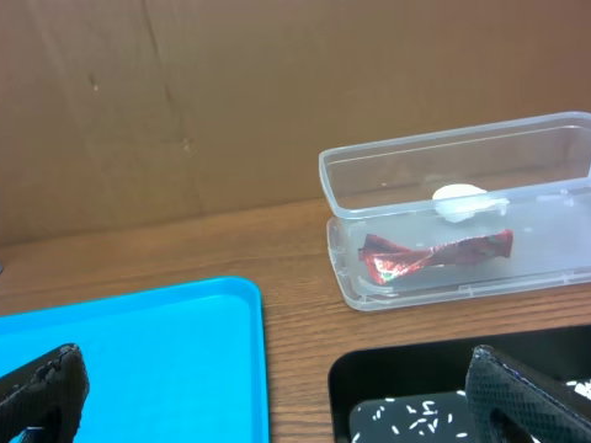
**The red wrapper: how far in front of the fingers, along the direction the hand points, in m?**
0.241 m

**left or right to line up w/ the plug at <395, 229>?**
This photo doesn't show any plug.

